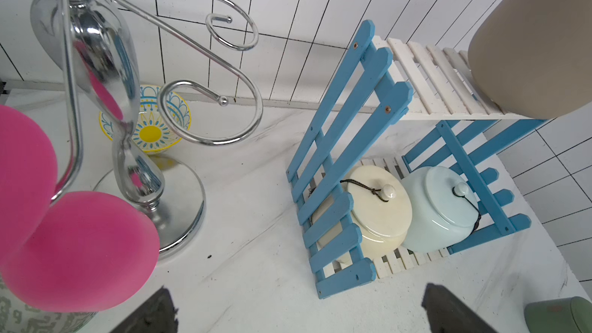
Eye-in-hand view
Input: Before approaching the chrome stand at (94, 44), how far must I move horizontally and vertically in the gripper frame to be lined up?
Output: left: 0.121 metres and up: 0.075 metres
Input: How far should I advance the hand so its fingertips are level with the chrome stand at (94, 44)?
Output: 0.102 metres
